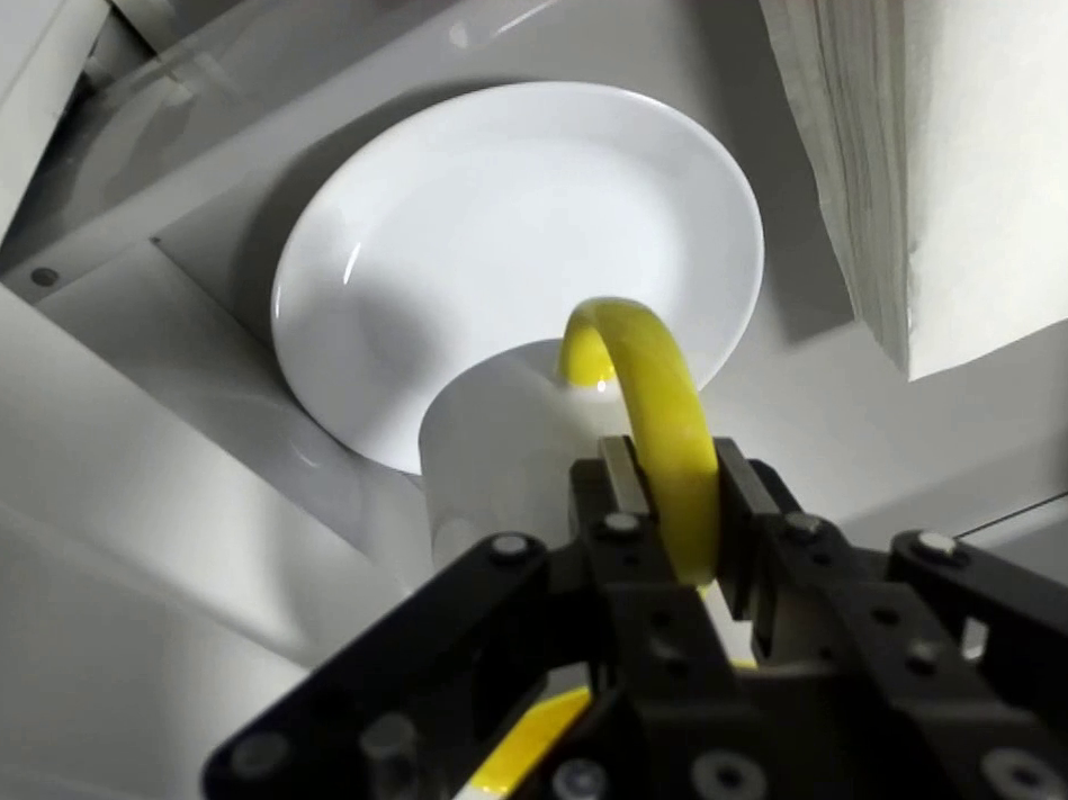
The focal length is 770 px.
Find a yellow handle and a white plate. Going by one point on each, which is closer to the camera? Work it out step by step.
Yellow handle: at (618, 345), depth ≈ 16.4 cm
White plate: at (548, 194), depth ≈ 27.6 cm
Comparison: 16.4 < 27.6
Closer to the camera: yellow handle
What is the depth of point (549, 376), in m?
0.20
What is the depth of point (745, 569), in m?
0.14
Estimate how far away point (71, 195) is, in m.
0.20
